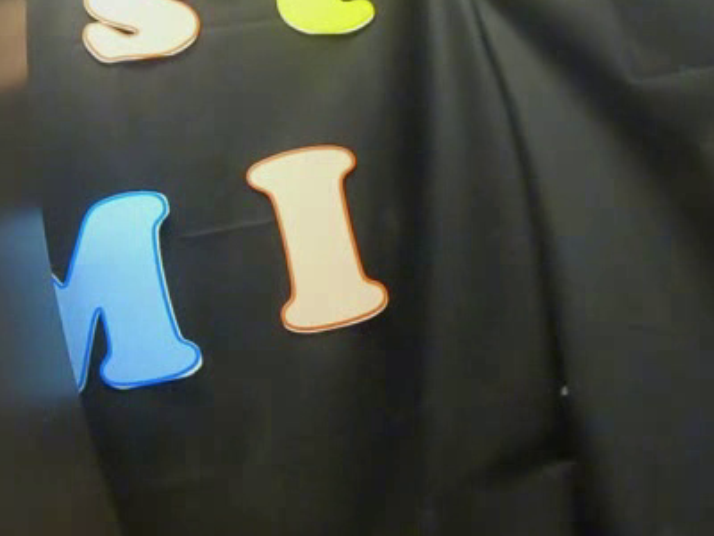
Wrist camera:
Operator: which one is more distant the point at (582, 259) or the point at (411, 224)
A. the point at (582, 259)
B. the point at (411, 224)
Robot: B.
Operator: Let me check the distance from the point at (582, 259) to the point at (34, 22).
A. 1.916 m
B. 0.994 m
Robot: B.
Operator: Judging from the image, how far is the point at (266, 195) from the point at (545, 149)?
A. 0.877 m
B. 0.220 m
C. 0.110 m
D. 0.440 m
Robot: D.
